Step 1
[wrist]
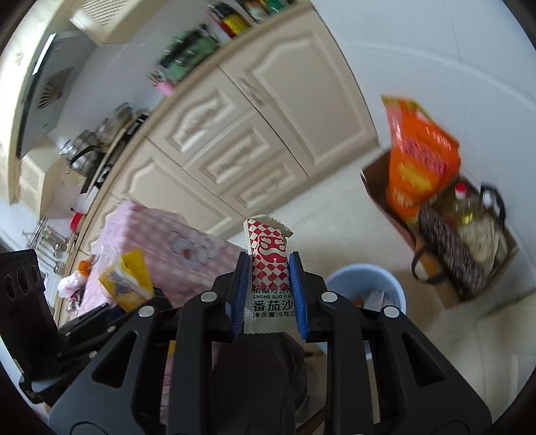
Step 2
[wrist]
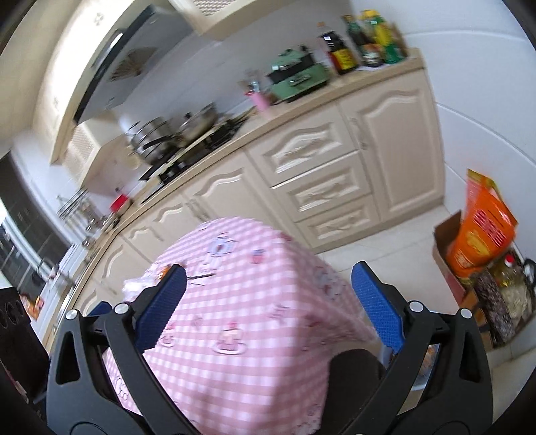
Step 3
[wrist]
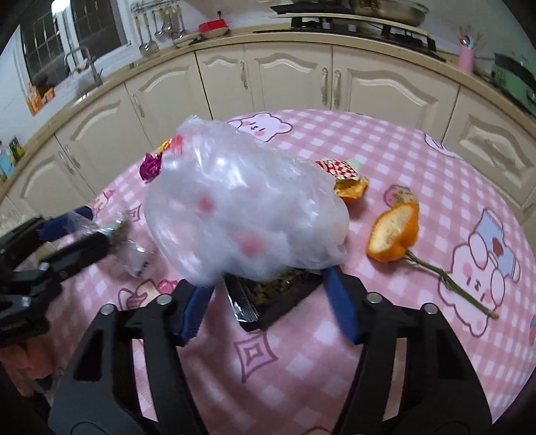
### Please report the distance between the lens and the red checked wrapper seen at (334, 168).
6.1 in

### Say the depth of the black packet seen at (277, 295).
4.1 in

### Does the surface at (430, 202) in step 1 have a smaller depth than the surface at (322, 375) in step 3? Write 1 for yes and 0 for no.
0

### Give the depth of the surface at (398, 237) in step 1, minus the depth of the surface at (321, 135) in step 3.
18.4 in

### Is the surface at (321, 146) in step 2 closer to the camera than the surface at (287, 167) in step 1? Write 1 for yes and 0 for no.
1

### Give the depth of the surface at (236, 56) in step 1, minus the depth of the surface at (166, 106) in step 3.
-14.4 in

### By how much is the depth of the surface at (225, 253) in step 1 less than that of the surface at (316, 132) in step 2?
12.5 in

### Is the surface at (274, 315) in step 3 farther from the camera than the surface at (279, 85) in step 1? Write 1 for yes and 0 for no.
0

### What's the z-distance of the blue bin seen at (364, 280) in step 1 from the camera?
20.7 in

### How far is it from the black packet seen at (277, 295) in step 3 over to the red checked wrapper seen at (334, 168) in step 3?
4.1 in

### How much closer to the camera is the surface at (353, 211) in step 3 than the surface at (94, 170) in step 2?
49.8 in

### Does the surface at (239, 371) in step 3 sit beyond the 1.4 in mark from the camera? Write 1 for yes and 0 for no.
1

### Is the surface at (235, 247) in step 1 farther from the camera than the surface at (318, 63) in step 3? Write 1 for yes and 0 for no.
0

